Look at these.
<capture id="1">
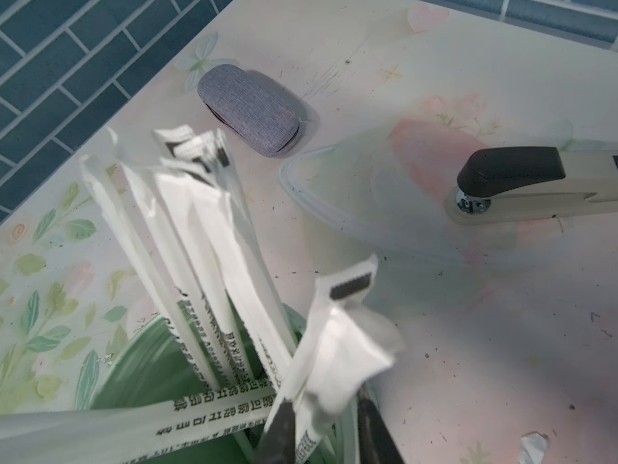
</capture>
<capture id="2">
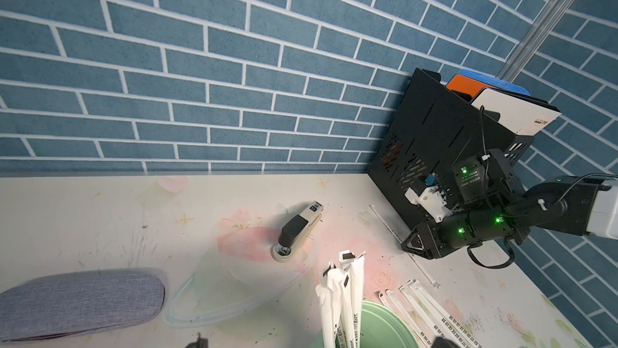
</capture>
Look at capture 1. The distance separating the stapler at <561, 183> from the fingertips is 9 inches.
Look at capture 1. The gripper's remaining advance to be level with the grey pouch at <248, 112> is 12 inches.
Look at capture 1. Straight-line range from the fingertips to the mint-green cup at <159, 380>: 4 inches.
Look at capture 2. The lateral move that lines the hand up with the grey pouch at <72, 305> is 11 inches to the left.
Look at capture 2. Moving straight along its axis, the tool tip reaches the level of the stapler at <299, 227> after 12 inches.
